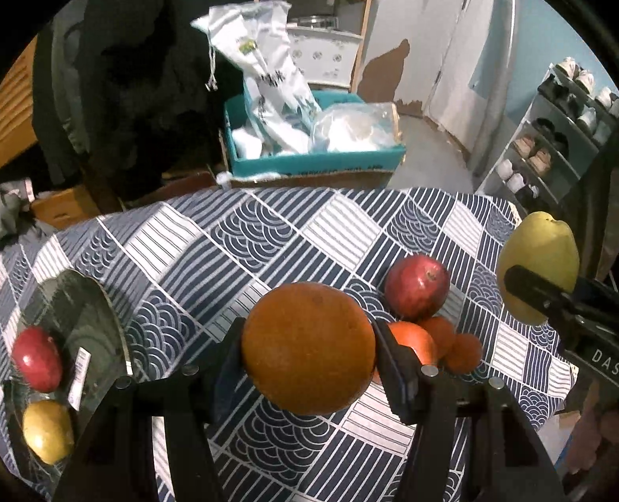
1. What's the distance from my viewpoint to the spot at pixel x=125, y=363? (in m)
Roughly 0.164 m.
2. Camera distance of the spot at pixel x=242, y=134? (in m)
Roughly 0.448 m.
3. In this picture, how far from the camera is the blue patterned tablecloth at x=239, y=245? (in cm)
Roughly 24.4 cm.
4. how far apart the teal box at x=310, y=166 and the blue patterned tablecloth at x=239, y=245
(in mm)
Roughly 232 mm.
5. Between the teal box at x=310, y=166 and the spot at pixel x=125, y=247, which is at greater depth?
The teal box at x=310, y=166.
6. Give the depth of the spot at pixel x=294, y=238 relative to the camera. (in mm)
Roughly 267 mm.
